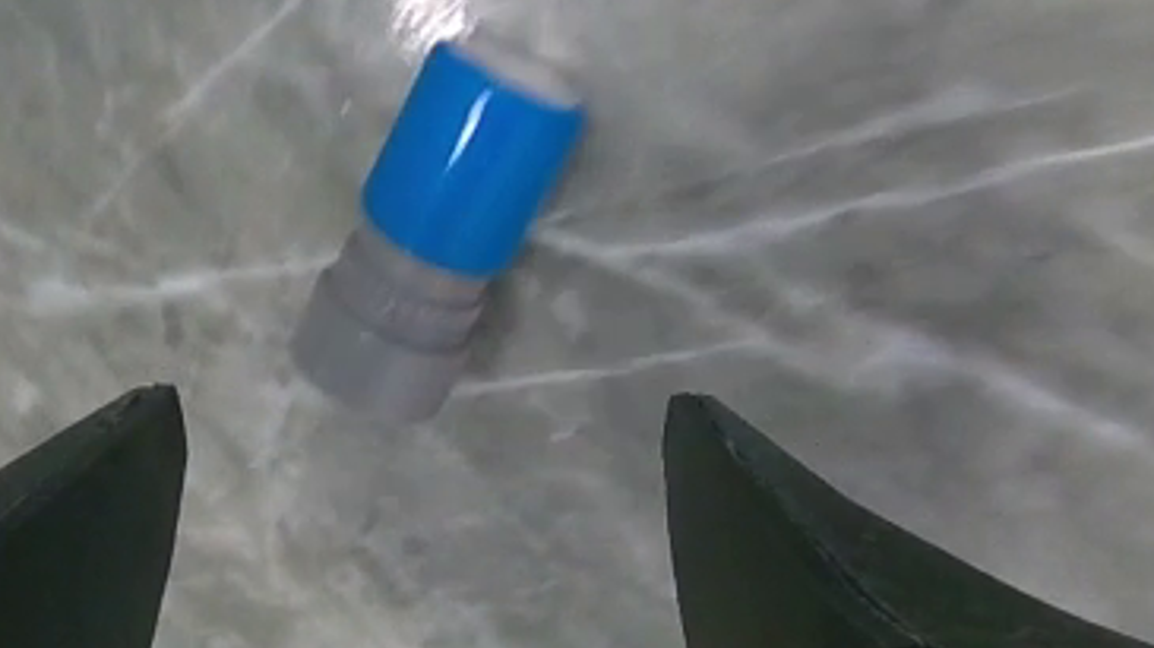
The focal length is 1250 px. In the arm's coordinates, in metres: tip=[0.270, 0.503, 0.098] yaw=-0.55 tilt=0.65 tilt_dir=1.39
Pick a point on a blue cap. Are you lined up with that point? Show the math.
Blue cap: pixel (488, 124)
Spot straight below the gripper: (548, 251)
Gap right in the picture ~ -0.005 m
Gap up in the picture ~ 0.027 m
Picture right, in the arm's axes = (cos(yaw), sin(yaw)) = (cos(-0.55), sin(-0.55)) = (0.853, -0.523)
Picture up, in the arm's axes = (-sin(yaw), cos(yaw)) = (0.523, 0.853)
Move = gap right * picture right + gap up * picture up = -0.005 * (0.853, -0.523) + 0.027 * (0.523, 0.853) = (0.010, 0.026) m
Target = tip + move = (0.270, 0.503) + (0.010, 0.026) = (0.280, 0.529) m
Distance to move = sqrt(0.010**2 + 0.026**2) = 0.028 m
Lined up (within 0.02 m)? 0.028 >= 0.02, so no
